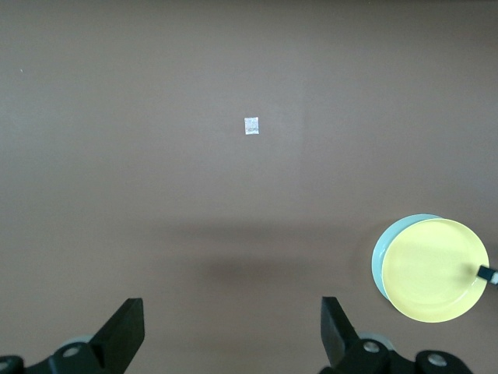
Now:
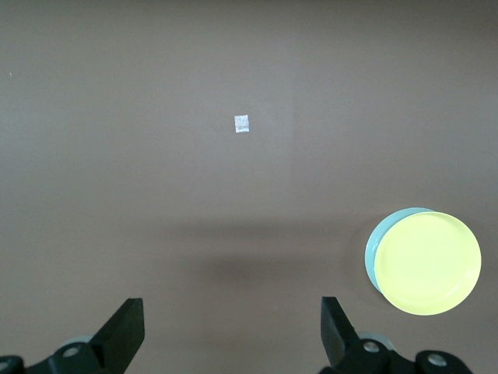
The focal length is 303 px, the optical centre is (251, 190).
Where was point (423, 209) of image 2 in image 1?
[432, 216]
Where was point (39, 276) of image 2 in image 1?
[44, 274]
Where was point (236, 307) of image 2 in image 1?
[241, 309]
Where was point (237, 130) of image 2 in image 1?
[247, 132]
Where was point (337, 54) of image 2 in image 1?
[349, 59]
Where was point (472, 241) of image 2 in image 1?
[481, 249]
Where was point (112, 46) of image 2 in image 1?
[123, 45]
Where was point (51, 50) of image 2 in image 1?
[63, 47]
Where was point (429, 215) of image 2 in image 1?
[437, 222]
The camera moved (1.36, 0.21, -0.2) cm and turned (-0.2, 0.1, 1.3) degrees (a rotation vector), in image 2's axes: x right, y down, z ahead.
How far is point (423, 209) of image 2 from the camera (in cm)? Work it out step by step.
Same point in image 1: (432, 216)
Lens distortion: small
With the camera's turn undone = (432, 216) rotated by (0.2, -0.1, -1.3) degrees = (432, 211)
Parallax in x = 432 - 423 = 9 px, too small to triangulate
Estimated depth ≈ 54.1 cm
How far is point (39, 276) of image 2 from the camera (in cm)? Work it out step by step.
Same point in image 1: (44, 274)
Lens distortion: small
With the camera's turn undone = (44, 274) rotated by (0.2, -0.1, -1.3) degrees = (45, 278)
Parallax in x = 45 - 39 = 6 px, too small to triangulate
Estimated depth ≈ 57.2 cm
